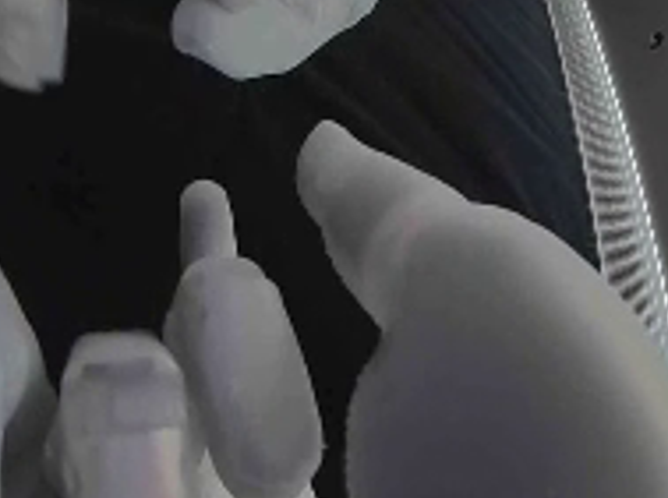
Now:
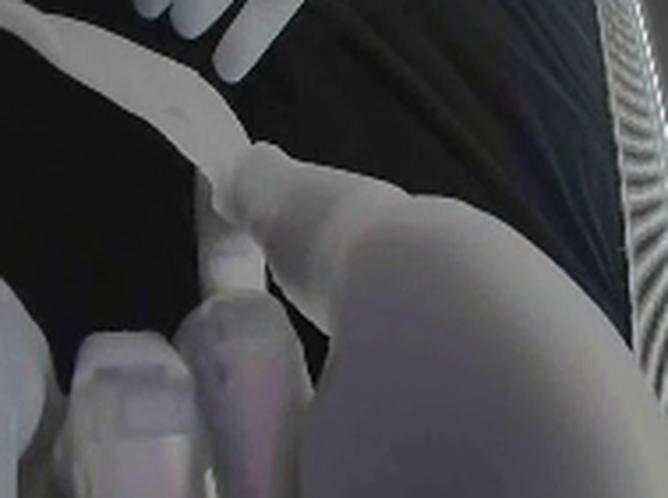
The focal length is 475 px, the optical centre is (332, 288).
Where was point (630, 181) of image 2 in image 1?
[601, 212]
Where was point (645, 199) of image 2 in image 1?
[616, 228]
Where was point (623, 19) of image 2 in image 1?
[584, 53]
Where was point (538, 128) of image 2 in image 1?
[508, 171]
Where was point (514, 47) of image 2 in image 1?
[479, 94]
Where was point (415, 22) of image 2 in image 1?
[382, 81]
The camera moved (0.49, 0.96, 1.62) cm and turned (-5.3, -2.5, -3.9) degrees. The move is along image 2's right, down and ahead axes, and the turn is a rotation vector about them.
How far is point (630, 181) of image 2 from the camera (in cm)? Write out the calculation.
Same point in image 1: (601, 212)
Lens distortion: too large to triangulate
Estimated depth ~ 156.8 cm
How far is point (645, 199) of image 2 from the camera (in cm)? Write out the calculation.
Same point in image 1: (616, 228)
Lens distortion: too large to triangulate
Estimated depth ~ 148.6 cm
